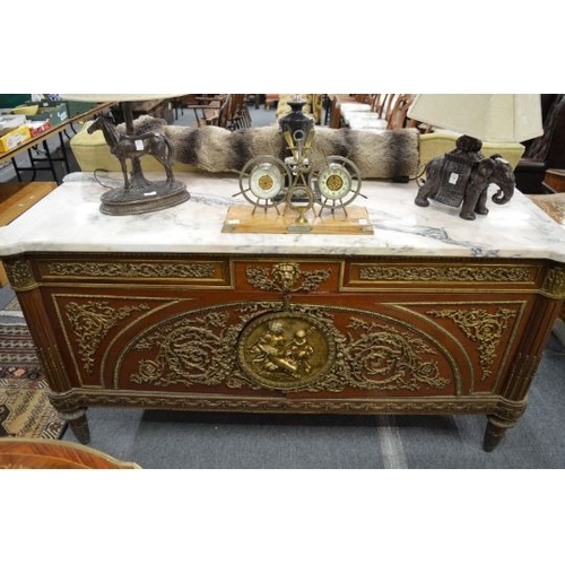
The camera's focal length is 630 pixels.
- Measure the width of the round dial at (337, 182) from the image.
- 0.6 feet.
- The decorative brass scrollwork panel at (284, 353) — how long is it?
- 3.8 feet.
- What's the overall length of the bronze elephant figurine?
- 1.0 feet.
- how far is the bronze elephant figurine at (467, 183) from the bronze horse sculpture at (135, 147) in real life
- 3.7 feet.
